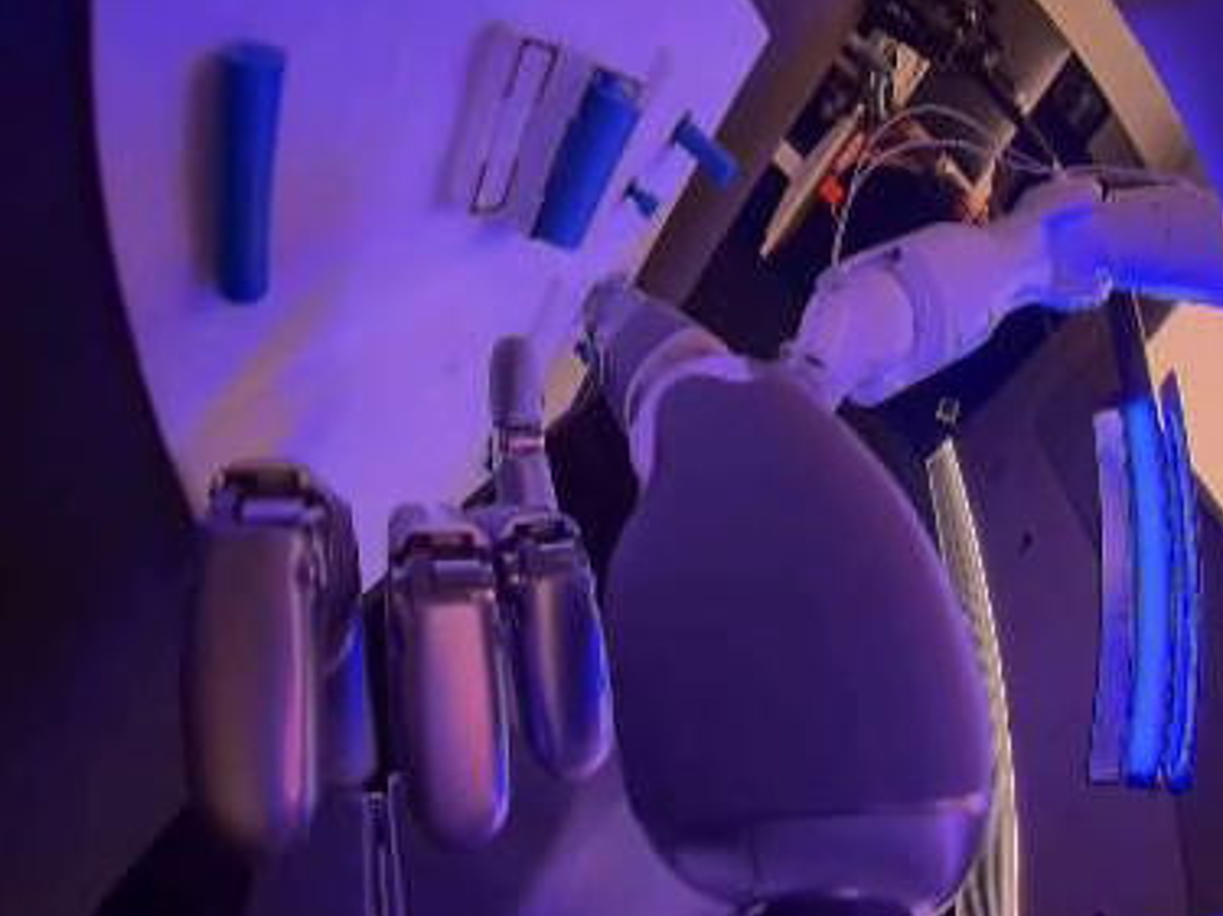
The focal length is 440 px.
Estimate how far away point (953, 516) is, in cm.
205.4
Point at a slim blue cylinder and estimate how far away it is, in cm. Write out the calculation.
Pixel: (604, 122)
Endpoints: (549, 242), (623, 79)
Span in the image = √((623 - 549)² + (242 - 79)²) = 179 px
Physical span ≈ 6.4 cm
Distance = focal length × physical span / span in the image = 440 × 6.4 / 179 = 15.7 cm
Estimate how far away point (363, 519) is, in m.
0.233
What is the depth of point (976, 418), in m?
2.211
